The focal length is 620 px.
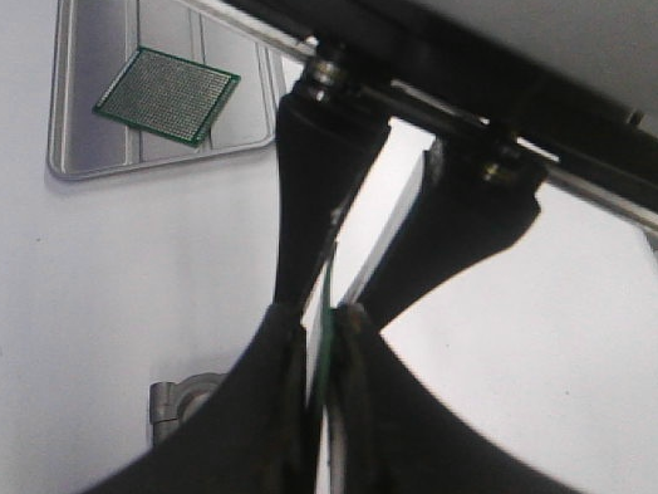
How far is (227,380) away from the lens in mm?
86

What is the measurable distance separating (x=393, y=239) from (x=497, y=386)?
0.191 meters

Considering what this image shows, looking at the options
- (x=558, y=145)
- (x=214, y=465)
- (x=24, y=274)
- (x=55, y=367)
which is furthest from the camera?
(x=24, y=274)

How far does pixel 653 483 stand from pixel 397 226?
0.725 ft

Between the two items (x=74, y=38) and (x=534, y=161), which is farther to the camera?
(x=74, y=38)

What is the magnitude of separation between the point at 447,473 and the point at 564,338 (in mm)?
279

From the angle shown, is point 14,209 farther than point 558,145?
Yes

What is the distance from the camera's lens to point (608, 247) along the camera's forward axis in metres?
0.338

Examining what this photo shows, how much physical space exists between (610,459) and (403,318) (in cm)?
11.2

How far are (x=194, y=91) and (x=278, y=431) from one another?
1.149 feet

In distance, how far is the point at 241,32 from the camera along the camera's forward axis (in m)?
0.137

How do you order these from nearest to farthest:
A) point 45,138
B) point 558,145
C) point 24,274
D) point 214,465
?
1. point 214,465
2. point 558,145
3. point 24,274
4. point 45,138

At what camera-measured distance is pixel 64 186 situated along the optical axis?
36.8 centimetres

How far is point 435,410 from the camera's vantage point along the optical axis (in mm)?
78

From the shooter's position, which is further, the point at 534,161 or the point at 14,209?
the point at 14,209

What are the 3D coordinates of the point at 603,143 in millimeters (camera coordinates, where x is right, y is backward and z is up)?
(55, -125, 21)

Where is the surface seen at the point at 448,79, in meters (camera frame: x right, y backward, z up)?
(0.022, -0.114, 0.031)

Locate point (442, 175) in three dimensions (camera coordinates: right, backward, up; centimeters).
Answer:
(2.4, -13.3, 1.5)

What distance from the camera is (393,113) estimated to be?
13.5 cm

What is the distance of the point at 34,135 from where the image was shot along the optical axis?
38.4 centimetres

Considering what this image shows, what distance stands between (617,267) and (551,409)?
0.085m

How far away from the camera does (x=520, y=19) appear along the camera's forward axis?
0.080 meters

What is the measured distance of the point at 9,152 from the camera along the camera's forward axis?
0.379 m
